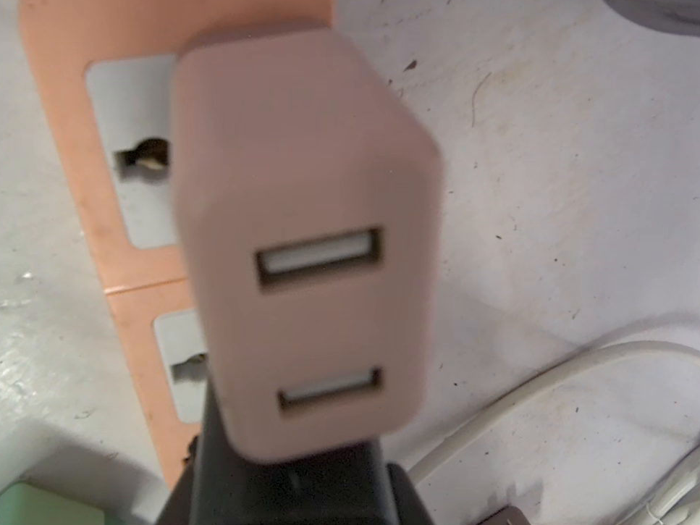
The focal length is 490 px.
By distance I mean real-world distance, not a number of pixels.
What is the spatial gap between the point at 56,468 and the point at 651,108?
0.750 feet

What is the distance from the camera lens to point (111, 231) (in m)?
0.086

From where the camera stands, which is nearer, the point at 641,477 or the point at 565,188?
the point at 565,188

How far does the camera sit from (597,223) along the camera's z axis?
20.3 cm

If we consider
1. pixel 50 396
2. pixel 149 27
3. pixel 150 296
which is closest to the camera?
pixel 149 27

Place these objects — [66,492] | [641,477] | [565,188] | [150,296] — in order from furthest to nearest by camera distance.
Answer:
[641,477] > [565,188] > [66,492] > [150,296]

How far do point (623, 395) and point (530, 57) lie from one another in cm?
23.0

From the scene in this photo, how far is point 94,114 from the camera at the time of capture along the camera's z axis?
0.243ft

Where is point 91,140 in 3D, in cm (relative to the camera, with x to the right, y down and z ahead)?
(-4.3, -1.9, 7.6)

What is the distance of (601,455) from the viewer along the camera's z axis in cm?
34.3

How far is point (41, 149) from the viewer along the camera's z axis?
3.92 inches

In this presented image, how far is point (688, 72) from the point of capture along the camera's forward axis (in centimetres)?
17.7

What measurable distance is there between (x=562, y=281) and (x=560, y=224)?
0.030m

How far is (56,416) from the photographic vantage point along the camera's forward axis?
0.140 meters

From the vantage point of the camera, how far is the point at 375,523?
2.65 inches

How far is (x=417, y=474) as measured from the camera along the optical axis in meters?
0.240

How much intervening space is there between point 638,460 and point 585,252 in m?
0.237

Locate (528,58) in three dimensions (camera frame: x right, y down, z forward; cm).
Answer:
(5.1, -5.6, 14.3)

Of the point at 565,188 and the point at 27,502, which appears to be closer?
the point at 27,502

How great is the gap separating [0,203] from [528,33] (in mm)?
142

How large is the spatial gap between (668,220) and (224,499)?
0.224 meters

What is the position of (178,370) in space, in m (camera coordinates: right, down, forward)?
(-0.039, 0.022, 0.110)

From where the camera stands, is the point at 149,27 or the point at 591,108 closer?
the point at 149,27
